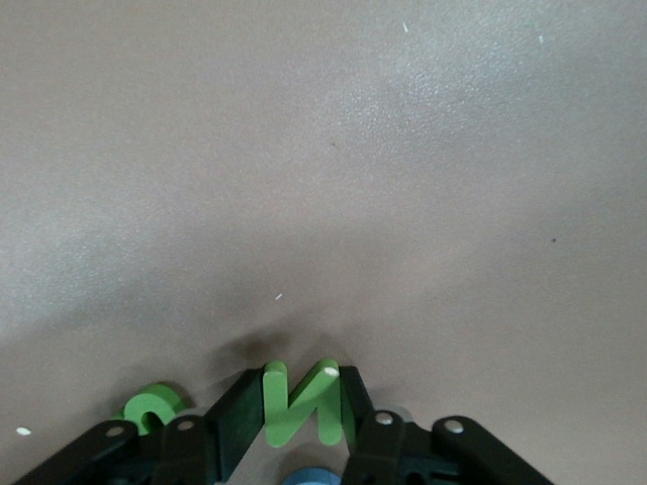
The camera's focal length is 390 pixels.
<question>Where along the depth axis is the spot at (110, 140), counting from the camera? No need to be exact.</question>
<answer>It's about 14 cm away.</answer>
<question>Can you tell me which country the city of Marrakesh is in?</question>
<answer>Marrakesh is in Morocco.</answer>
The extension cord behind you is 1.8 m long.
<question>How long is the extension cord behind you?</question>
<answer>1.8 m</answer>
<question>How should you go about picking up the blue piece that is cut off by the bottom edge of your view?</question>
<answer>Move back until the whole piece is in view, then close on it gently from both sides.</answer>
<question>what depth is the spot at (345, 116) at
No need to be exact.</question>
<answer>The spot at (345, 116) sits about 14 cm away.</answer>
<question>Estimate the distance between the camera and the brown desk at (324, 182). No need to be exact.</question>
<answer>Roughly 14 cm.</answer>
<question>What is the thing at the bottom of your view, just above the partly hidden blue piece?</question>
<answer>It is a green letter that looks like an M from this angle.</answer>
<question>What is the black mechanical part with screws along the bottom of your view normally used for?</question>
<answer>It is normally used for grasping and holding objects.</answer>
